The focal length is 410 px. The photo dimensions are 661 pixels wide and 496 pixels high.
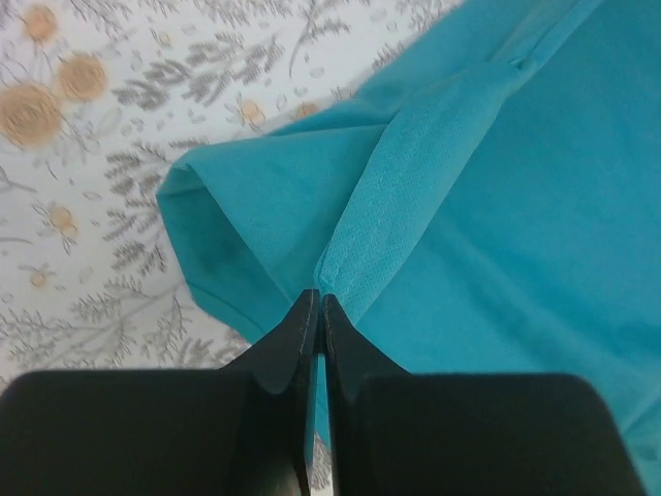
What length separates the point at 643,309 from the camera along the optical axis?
0.281m

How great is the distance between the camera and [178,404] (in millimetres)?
32

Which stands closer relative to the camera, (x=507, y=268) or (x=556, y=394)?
(x=556, y=394)

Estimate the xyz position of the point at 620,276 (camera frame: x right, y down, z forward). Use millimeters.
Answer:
(209, 17, 281)

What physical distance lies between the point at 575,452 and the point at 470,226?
10.12 inches

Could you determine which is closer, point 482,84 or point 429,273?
point 482,84

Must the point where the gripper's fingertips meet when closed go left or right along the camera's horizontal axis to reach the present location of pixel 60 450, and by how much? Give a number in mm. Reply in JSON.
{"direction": "left", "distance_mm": 18}

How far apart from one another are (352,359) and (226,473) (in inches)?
2.25

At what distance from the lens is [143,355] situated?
267mm

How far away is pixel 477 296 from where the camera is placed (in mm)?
269

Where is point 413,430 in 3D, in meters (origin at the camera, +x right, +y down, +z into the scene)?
(0.007, 0.014, 0.031)

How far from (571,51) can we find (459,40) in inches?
3.29

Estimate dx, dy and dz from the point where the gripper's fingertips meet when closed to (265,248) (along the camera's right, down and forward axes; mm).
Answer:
(-26, -20, 49)

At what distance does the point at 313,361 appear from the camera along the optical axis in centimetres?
8.5

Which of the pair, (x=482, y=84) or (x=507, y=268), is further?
(x=507, y=268)

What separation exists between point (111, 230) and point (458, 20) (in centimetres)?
26.7

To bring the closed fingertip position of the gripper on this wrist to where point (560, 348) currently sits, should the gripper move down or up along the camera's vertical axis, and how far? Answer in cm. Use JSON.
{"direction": "down", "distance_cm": 4.8}

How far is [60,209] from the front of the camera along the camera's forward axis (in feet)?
0.834

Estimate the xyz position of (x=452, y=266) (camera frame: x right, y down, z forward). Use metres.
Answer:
(0.086, 0.009, 0.266)

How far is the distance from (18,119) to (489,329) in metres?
0.329

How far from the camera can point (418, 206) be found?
0.191 m

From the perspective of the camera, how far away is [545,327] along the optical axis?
0.273 metres

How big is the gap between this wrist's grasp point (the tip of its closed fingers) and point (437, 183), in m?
0.088

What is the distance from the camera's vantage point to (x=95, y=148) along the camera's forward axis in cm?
25.3

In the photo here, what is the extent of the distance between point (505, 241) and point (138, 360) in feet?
0.849

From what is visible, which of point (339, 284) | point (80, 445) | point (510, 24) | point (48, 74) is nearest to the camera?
point (80, 445)

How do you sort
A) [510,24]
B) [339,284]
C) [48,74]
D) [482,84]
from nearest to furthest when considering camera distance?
1. [339,284]
2. [482,84]
3. [48,74]
4. [510,24]
